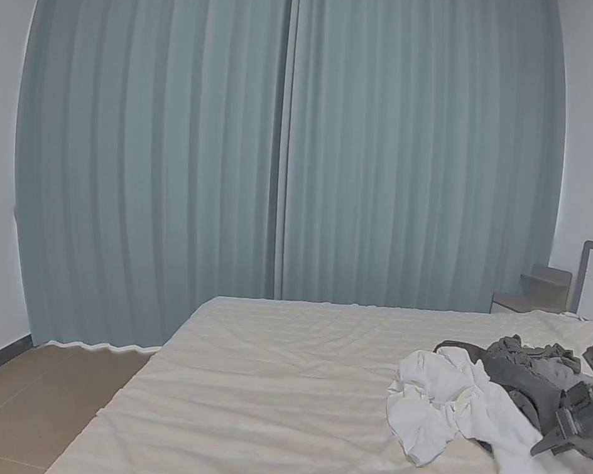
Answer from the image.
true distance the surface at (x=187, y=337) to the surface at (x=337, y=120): 130cm
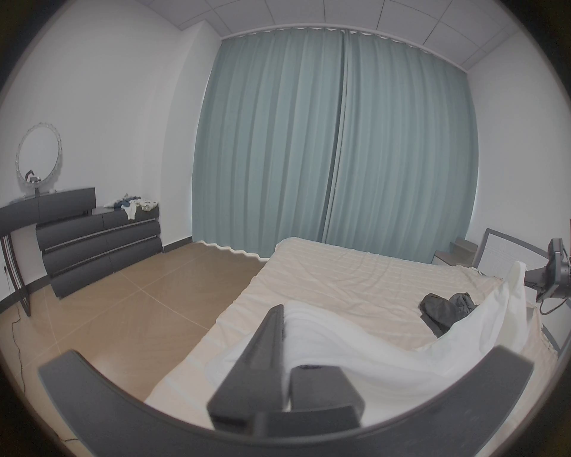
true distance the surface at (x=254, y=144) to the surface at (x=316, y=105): 73cm
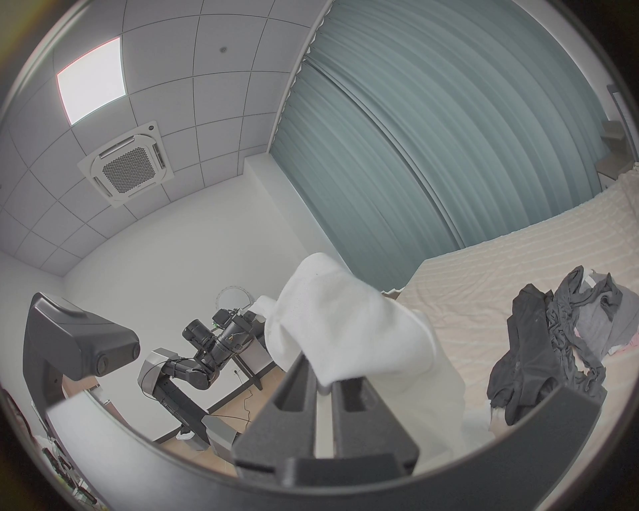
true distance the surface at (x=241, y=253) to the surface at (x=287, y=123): 197cm
